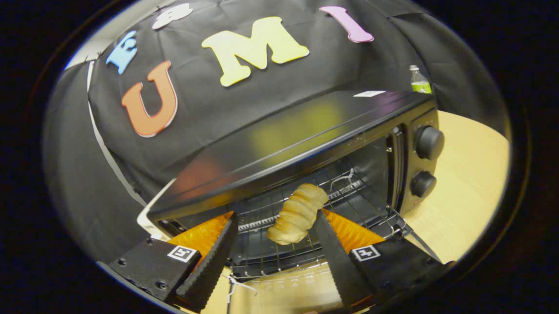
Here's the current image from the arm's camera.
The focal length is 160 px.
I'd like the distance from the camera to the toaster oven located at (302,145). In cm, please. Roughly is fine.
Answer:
12 cm or so.
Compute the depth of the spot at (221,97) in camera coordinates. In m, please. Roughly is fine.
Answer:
Roughly 0.49 m from the viewpoint.
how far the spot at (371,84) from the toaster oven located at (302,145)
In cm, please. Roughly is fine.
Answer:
Estimated: 61 cm.
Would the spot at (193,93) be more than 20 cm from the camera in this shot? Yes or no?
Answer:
Yes.
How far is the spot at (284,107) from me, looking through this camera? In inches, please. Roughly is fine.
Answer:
20 in from the camera.
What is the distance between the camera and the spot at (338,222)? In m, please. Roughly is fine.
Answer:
The depth is 0.11 m.
